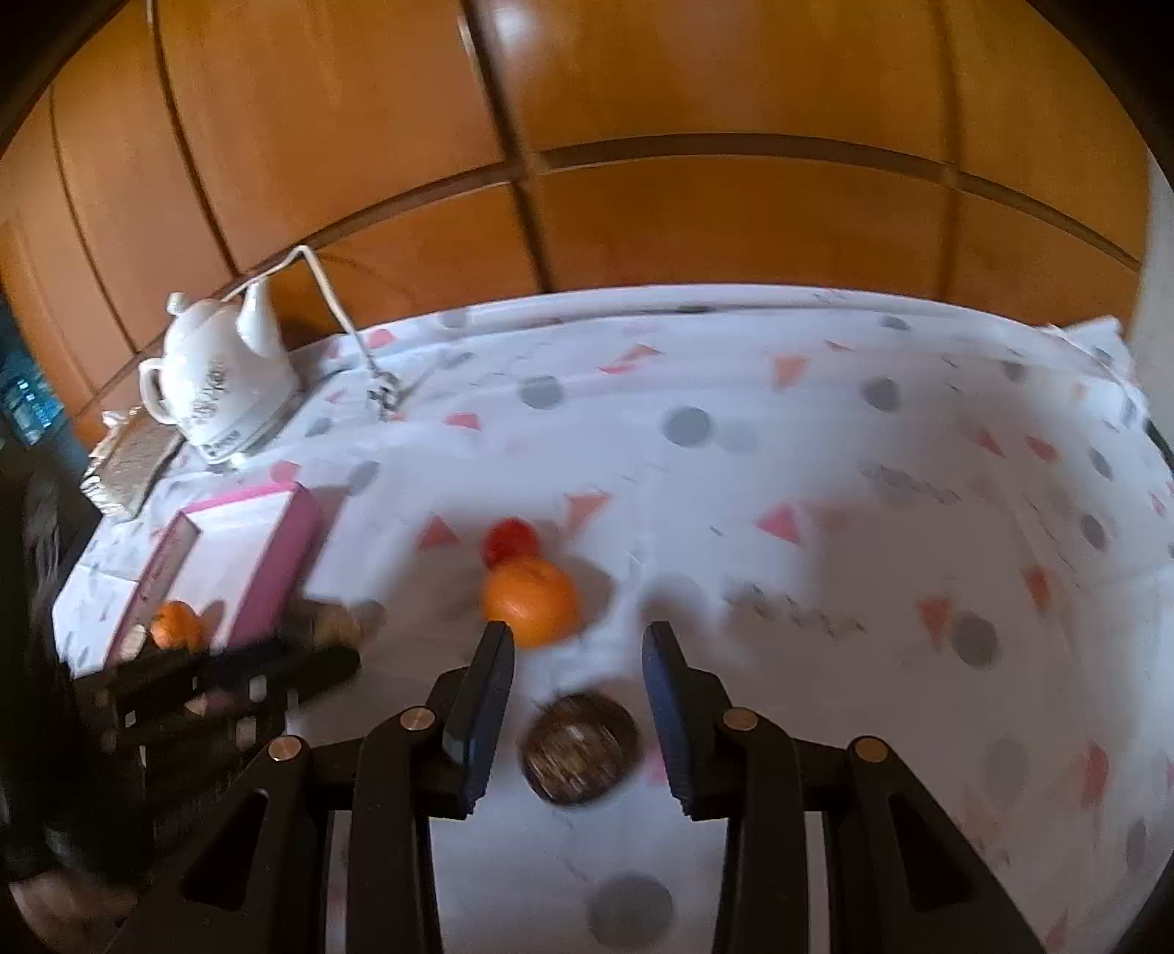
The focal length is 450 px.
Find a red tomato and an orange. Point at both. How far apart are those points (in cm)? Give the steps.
Red tomato: at (511, 538), depth ≈ 20.7 cm
Orange: at (527, 594), depth ≈ 17.2 cm
Difference across the image ≈ 2.3 cm
Depth difference = 20.7 - 17.2 = 3.5 cm
Distance = √(difference across the image² + depth difference²) = √(2.3² + 3.5²) = 4.2 cm
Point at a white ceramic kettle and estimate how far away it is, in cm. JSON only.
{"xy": [226, 382], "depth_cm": 32.3}
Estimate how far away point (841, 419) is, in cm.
24.5
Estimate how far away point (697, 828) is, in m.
0.13
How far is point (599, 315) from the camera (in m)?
0.37
